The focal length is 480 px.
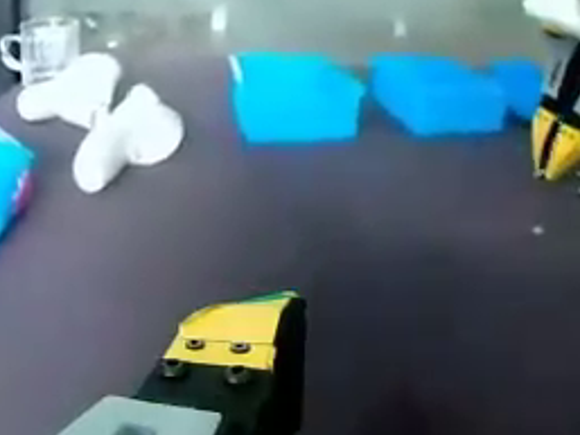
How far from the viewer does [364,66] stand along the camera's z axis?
75.7cm

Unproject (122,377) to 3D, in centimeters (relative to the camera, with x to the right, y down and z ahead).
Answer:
(-7.7, 7.1, 19.3)

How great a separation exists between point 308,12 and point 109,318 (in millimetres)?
627

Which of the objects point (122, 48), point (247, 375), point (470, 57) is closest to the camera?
point (247, 375)

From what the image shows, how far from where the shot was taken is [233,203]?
33.2 cm

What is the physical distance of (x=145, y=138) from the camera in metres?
0.377

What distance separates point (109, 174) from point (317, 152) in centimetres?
18.2

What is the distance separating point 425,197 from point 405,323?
5.60 inches

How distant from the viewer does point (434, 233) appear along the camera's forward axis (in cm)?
29.6

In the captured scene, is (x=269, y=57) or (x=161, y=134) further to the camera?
(x=269, y=57)

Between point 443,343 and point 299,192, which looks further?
point 299,192

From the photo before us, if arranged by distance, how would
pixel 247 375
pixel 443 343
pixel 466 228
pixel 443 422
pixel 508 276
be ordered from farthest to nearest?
1. pixel 466 228
2. pixel 508 276
3. pixel 443 343
4. pixel 443 422
5. pixel 247 375

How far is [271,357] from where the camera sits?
9.3 centimetres

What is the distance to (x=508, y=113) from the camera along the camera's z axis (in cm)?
53.3

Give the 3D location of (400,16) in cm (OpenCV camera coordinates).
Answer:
(17.7, -33.7, 73.9)

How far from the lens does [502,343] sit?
0.205 m

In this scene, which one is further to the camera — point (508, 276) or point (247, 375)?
point (508, 276)

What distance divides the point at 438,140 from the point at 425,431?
1.096 feet

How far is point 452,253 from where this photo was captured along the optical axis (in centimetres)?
27.5

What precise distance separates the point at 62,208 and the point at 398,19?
2.100 ft

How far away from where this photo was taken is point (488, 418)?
0.169m

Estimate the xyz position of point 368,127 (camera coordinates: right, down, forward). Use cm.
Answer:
(8.1, -9.3, 48.0)

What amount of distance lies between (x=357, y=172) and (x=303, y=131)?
7.9cm
